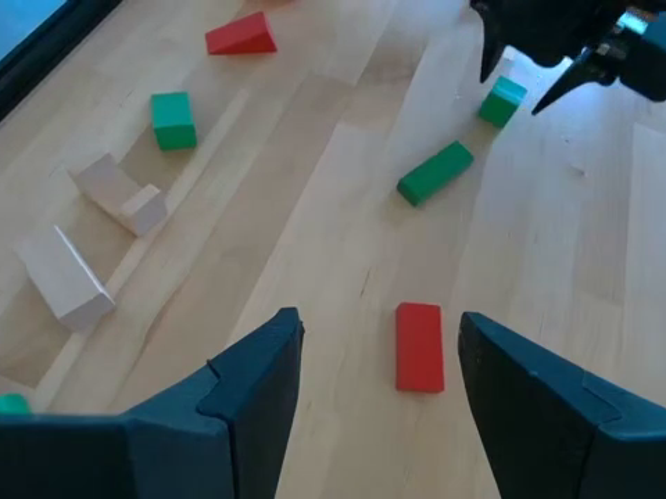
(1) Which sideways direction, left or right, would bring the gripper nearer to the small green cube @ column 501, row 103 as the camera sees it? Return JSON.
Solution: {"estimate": "right"}
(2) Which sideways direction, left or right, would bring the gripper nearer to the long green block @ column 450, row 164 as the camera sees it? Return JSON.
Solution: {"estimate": "right"}
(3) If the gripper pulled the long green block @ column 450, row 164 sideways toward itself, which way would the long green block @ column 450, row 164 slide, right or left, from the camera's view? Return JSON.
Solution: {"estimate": "left"}
